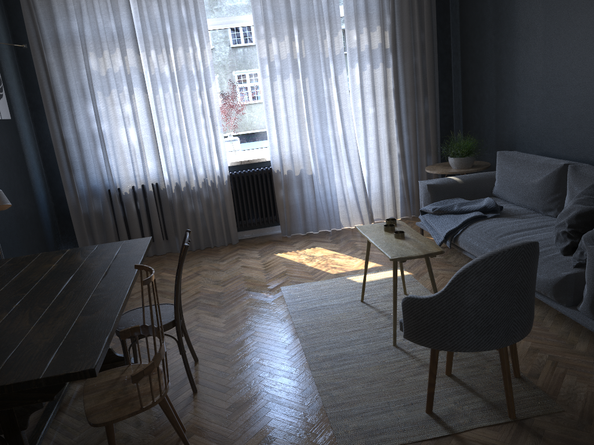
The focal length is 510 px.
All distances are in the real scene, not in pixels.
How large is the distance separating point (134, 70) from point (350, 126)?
215cm

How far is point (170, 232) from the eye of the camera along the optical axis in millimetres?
5243

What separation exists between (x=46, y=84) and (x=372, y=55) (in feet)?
10.2

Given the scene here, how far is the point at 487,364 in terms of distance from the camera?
2658 mm

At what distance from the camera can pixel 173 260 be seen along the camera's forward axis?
16.6 feet

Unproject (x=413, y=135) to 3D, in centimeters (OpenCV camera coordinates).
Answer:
(122, -99, 536)

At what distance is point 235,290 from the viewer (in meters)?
4.10

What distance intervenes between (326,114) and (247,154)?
982 millimetres

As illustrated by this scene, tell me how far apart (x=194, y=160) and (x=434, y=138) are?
2504 millimetres

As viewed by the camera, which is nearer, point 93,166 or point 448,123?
point 93,166

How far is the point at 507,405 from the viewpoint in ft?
7.33

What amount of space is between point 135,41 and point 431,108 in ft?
9.79

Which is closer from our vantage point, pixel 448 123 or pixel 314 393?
pixel 314 393

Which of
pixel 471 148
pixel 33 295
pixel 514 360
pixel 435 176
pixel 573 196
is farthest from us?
pixel 435 176

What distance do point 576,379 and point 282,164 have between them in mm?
3426

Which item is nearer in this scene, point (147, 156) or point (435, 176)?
point (147, 156)

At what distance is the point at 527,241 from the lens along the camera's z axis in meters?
2.01

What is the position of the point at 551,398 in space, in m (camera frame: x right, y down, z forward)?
(1.16, 0.76, 2.34)

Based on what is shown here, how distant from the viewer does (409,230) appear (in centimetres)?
325

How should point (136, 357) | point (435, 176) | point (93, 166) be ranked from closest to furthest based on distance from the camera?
point (136, 357)
point (93, 166)
point (435, 176)

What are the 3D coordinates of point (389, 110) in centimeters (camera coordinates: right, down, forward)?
(95, -123, 526)

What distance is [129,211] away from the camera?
16.8ft

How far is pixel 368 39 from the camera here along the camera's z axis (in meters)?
5.09
